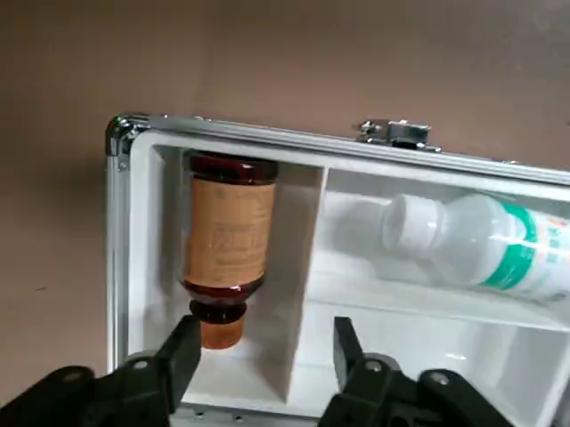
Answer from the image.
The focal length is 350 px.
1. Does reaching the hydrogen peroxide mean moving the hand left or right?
Right, judging by the image.
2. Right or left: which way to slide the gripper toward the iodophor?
The iodophor? left.
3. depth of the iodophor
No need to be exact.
Maybe 0.15 m.
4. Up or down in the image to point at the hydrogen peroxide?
It's up.
